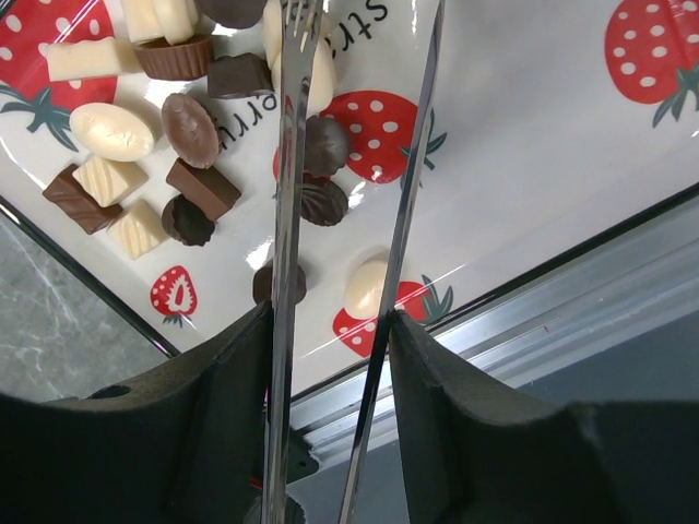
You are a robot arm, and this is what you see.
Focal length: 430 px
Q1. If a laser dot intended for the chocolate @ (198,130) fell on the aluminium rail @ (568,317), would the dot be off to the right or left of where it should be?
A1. Right

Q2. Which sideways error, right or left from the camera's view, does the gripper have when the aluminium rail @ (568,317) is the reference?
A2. Left

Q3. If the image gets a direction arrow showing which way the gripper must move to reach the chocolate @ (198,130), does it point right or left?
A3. Left

